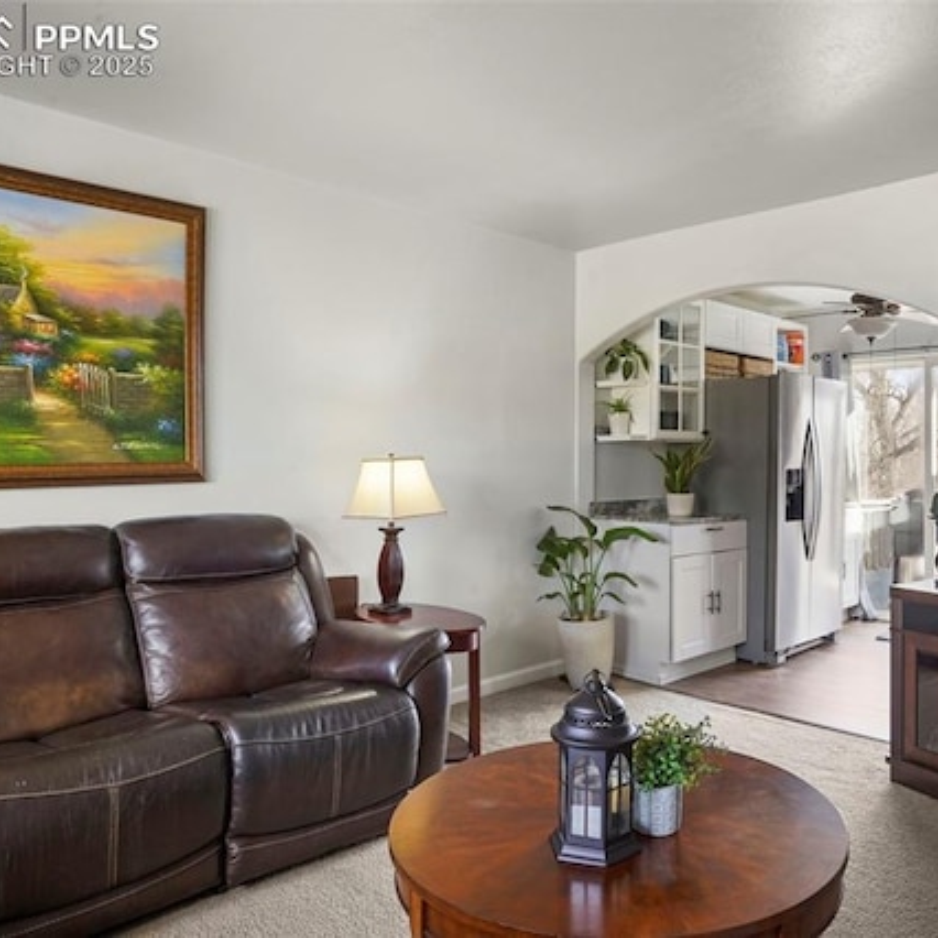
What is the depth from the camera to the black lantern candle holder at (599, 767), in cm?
157.8
